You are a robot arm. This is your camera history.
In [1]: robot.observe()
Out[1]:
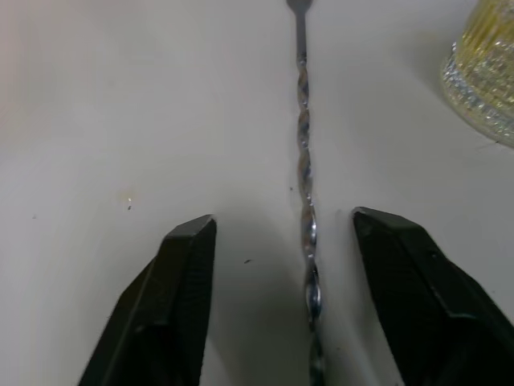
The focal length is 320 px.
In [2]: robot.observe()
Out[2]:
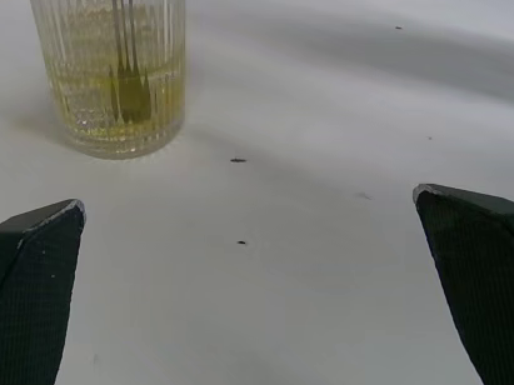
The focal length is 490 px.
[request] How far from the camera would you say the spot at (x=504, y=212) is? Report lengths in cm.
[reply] ~8.2 centimetres.
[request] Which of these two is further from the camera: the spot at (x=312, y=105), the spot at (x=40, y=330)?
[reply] The spot at (x=312, y=105).
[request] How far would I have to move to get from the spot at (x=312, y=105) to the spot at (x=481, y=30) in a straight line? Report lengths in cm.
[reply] ~16.0 centimetres.
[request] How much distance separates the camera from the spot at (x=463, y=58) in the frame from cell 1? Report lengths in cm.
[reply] ~11.8 centimetres.
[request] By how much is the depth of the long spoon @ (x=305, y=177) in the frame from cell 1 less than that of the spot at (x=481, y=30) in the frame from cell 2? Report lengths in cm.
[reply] 24.7 centimetres.
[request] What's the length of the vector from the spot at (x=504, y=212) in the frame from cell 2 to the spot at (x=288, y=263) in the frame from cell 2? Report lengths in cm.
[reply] ~12.8 centimetres.
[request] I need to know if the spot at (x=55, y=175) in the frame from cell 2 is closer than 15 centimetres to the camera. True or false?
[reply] False.
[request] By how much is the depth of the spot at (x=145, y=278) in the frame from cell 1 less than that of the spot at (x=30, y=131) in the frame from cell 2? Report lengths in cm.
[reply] 18.0 centimetres.
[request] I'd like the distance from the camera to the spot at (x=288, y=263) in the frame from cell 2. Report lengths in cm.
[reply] ~20.4 centimetres.
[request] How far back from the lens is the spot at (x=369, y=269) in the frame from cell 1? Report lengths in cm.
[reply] ~8.2 centimetres.
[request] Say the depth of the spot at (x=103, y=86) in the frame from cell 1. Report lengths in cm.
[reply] ~13.3 centimetres.
